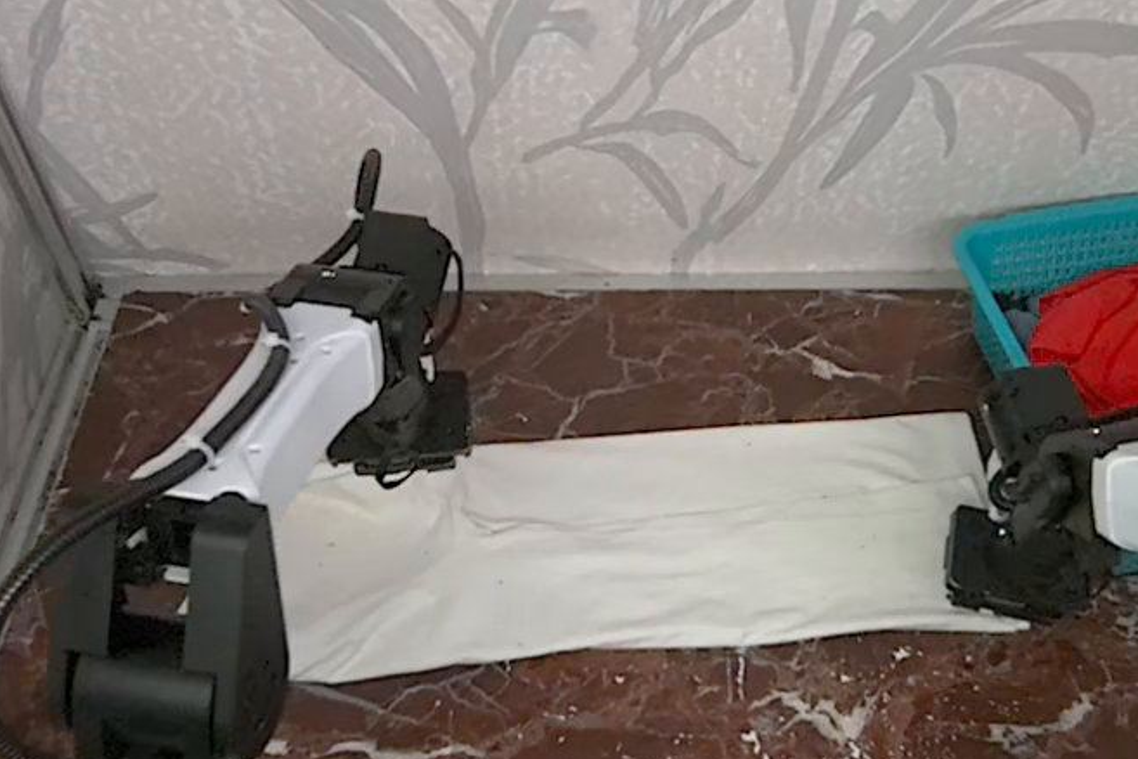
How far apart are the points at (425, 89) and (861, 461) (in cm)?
50.0
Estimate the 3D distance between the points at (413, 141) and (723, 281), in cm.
33.8
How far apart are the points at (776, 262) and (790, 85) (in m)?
0.204
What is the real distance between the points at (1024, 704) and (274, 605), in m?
0.606
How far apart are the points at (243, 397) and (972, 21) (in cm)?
72.3
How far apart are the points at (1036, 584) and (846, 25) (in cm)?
49.6
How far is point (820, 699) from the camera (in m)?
0.964
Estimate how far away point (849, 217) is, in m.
1.242
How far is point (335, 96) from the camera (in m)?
1.121
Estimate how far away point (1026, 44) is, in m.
1.095
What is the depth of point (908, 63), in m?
1.106
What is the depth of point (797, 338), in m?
1.203
